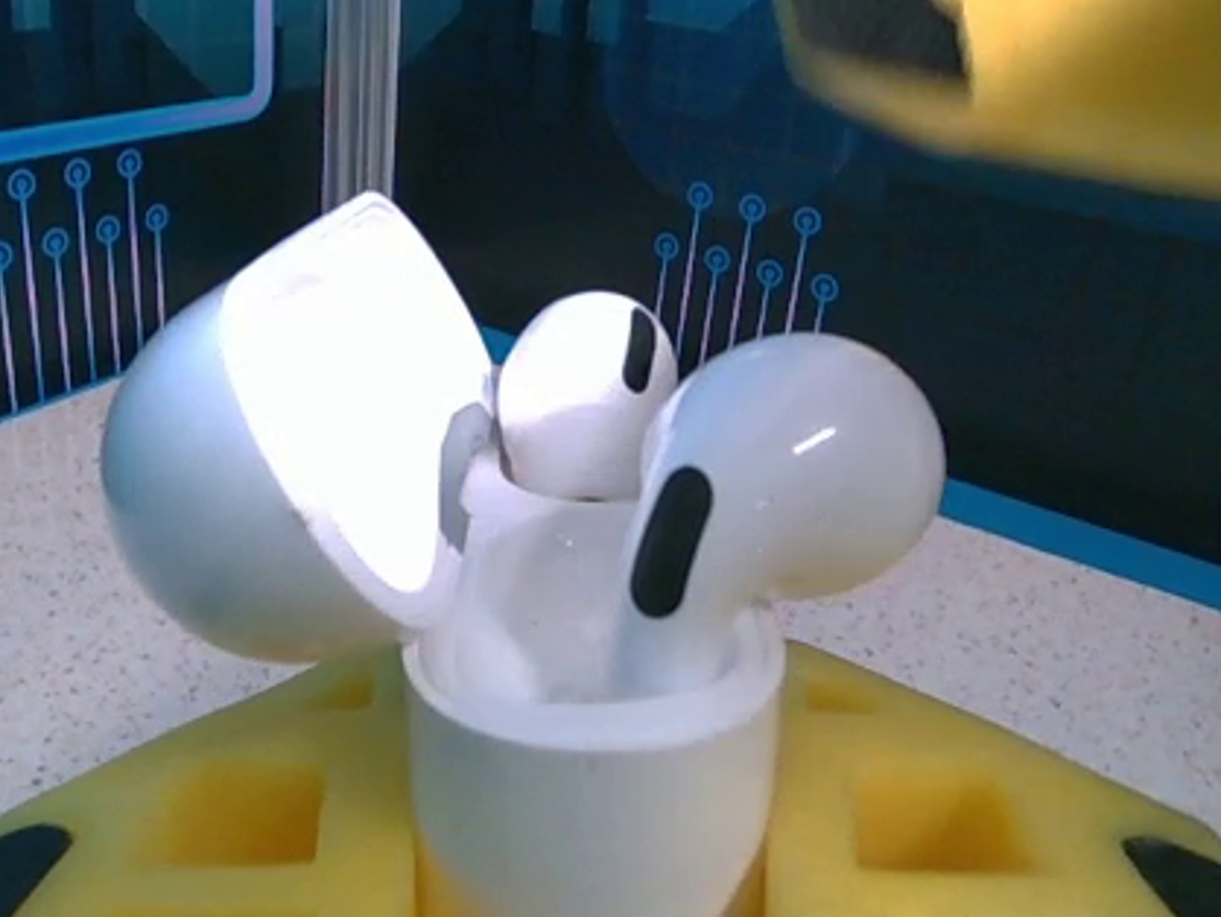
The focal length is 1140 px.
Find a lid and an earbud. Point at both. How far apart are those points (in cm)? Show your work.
Lid: pixel (299, 424), depth ≈ 5.6 cm
Earbud: pixel (798, 454), depth ≈ 6.3 cm
Gap in the image plane ≈ 2.6 cm
Depth gap = 6.3 - 5.6 = 0.7 cm
Distance = √(gap in the image plane² + depth gap²) = √(2.6² + 0.7²) = 2.7 cm
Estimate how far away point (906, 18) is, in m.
0.094
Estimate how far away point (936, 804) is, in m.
0.068
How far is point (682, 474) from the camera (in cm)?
6.2
